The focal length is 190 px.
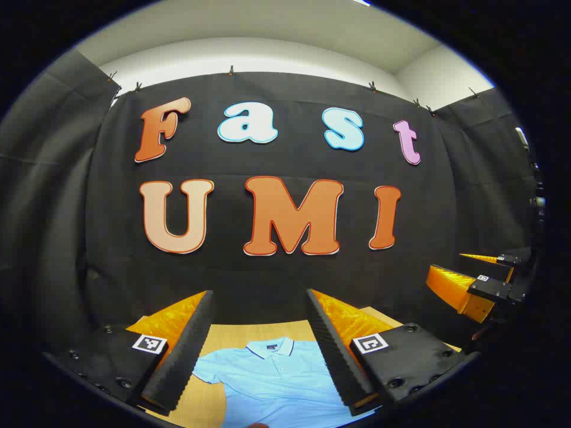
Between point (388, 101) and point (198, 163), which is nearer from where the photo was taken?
point (198, 163)

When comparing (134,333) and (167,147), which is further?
(167,147)

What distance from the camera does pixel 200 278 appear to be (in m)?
0.673

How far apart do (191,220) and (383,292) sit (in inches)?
38.04

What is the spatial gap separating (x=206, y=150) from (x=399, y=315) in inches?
54.47

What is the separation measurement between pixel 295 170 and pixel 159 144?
2.025 feet

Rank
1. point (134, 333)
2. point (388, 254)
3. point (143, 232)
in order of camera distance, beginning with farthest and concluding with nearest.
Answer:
point (388, 254)
point (143, 232)
point (134, 333)

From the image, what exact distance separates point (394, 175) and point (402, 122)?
41.3cm

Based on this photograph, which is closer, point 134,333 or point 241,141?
point 134,333

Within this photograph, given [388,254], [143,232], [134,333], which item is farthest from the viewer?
[388,254]

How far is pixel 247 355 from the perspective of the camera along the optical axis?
1.498 feet

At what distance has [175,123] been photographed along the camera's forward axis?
0.674 m

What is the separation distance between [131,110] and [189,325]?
1203 millimetres

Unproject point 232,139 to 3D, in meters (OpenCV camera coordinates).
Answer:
(-0.206, -0.350, 0.703)

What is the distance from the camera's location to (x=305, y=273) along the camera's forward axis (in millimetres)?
733

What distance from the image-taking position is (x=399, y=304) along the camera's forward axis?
31.54 inches

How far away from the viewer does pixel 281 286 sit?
719 mm

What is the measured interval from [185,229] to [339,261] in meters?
0.645

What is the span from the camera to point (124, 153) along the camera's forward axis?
2.075ft

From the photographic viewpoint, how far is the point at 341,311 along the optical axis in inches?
4.45

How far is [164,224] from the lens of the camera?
25.87 inches

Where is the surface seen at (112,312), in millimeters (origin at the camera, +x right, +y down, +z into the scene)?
(-757, 512, 463)

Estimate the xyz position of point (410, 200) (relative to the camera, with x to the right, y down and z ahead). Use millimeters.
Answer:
(649, -81, 825)
